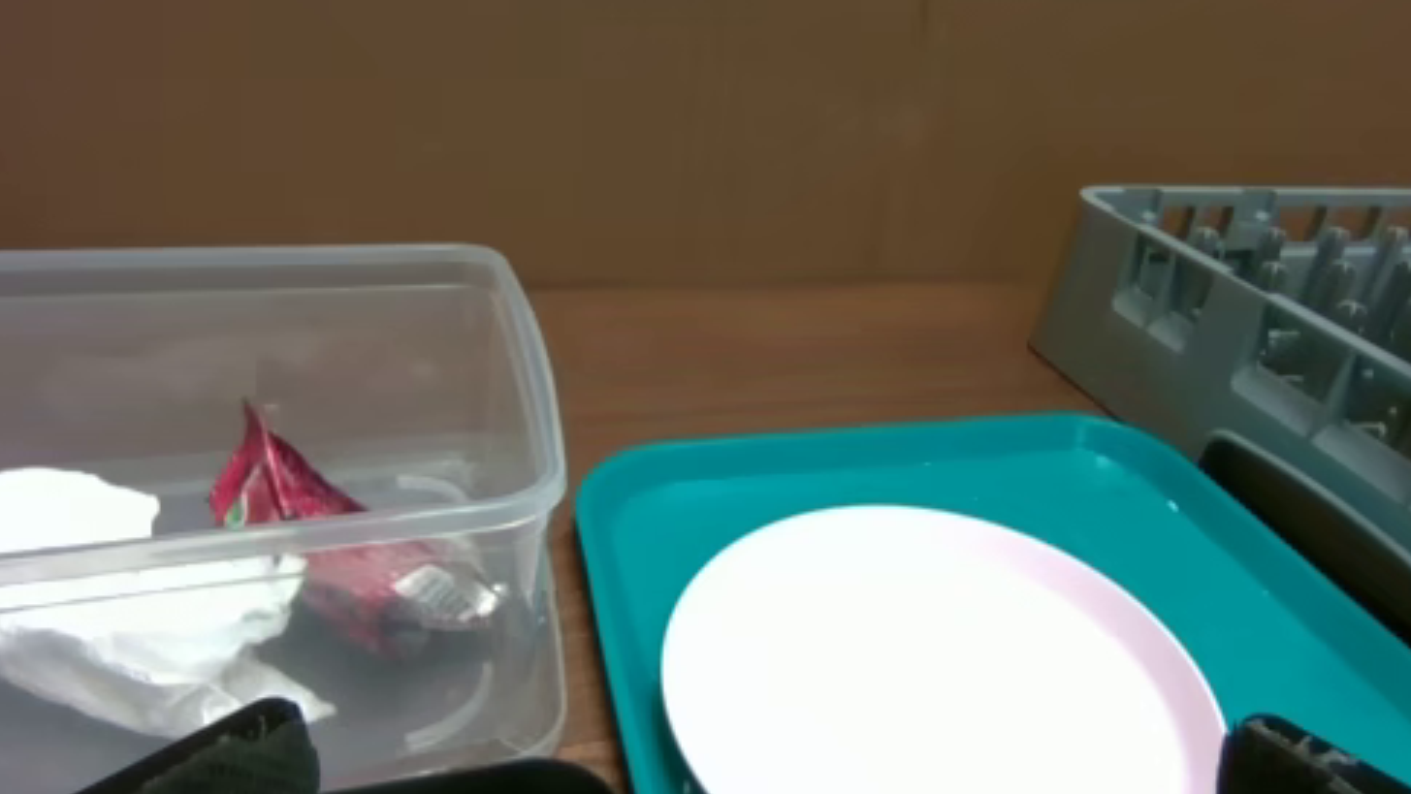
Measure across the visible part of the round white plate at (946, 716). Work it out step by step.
True size ≈ 18.0 cm
Opposite edges: (670, 721), (1220, 721)
Size in the image = 1220 - 670 = 550 px
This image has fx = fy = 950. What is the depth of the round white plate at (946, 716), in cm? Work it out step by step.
Distance = focal length * true size / size in the image = 950 * 18.0 / 550 = 31.1 cm
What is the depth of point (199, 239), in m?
0.536
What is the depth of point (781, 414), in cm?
50.3
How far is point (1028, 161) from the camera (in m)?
0.673
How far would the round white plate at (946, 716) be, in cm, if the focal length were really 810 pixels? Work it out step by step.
Distance = focal length * true size / size in the image = 810 * 18.0 / 550 = 26.5 cm
